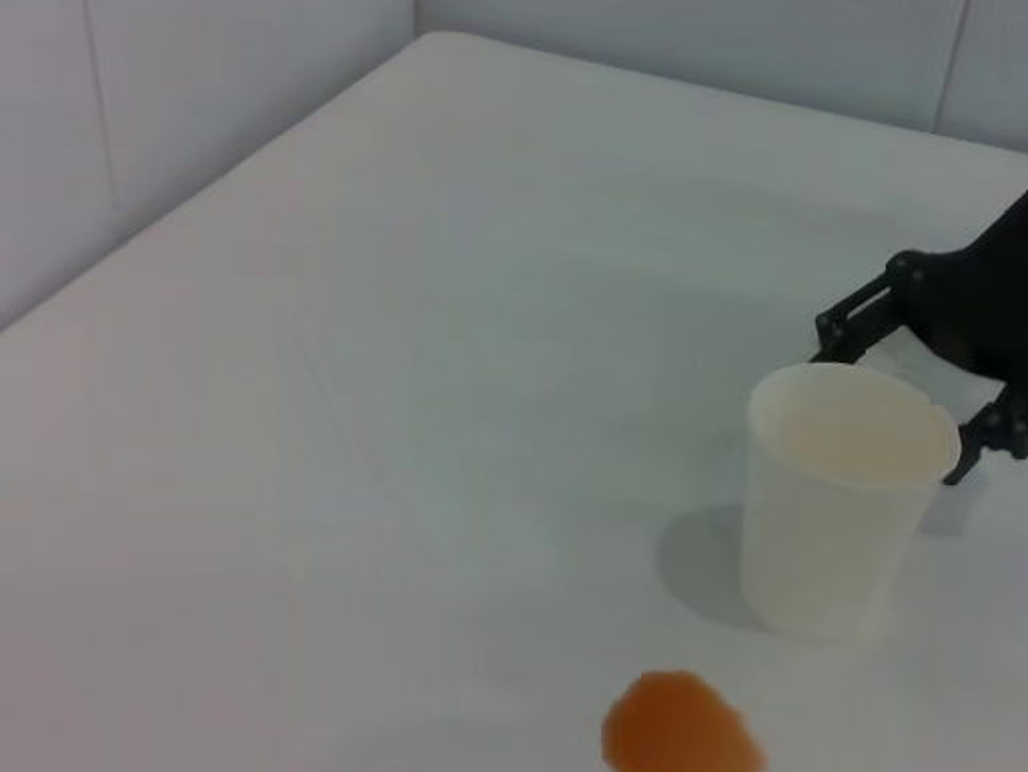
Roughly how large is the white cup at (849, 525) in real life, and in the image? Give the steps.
True size ≈ 9.9 cm
Edge pixels: (845, 637), (856, 367)
Size in pixels = √((856 − 845)² + (637 − 367)²) = 270 px
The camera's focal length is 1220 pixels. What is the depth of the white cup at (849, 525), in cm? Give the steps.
Distance from the camera = focal length × true size ÷ size in pixels = 1220 × 9.9 ÷ 270 = 44.7 cm
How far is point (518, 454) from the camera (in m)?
0.504
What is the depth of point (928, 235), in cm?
73.3
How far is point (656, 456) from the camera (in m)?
0.518
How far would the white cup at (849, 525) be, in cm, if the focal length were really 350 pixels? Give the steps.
Distance from the camera = focal length × true size ÷ size in pixels = 350 × 9.9 ÷ 270 = 12.8 cm
